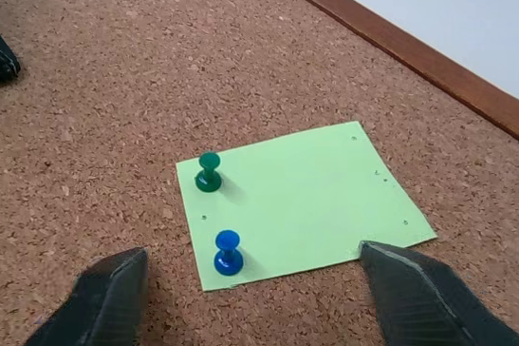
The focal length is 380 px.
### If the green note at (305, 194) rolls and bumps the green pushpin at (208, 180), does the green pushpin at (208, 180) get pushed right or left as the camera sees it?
left

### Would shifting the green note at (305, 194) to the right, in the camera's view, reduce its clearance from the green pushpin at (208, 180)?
no

